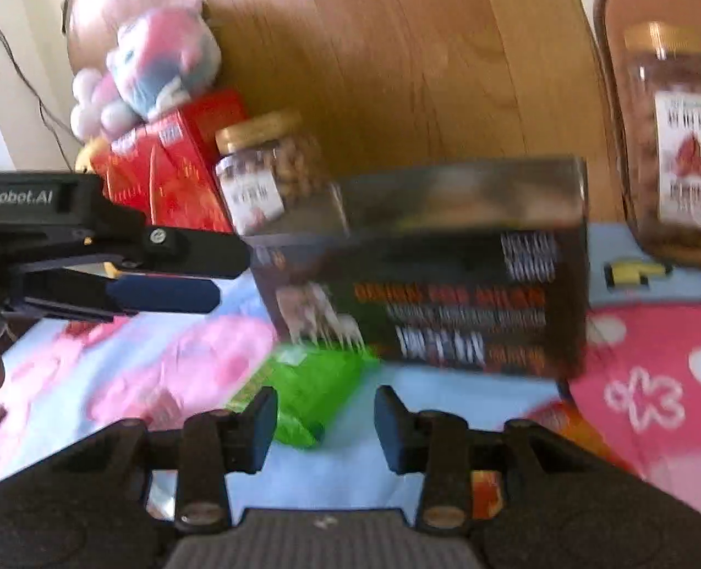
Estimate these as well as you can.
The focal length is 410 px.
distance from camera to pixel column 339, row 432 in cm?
19.7
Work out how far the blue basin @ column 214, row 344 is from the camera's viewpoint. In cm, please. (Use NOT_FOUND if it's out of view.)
NOT_FOUND
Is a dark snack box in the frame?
yes
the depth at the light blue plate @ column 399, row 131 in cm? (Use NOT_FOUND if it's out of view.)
NOT_FOUND
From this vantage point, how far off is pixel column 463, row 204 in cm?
26.2
